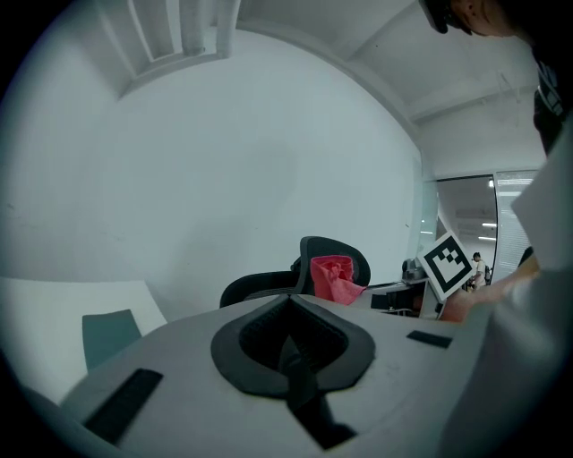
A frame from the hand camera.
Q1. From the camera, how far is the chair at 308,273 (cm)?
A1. 22.0 cm

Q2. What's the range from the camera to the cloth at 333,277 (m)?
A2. 0.179 m

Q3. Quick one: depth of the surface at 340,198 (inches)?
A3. 28.5 in

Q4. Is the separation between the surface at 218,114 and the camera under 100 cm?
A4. yes

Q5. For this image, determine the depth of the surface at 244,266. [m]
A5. 0.556 m

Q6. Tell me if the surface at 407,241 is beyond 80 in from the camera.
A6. no

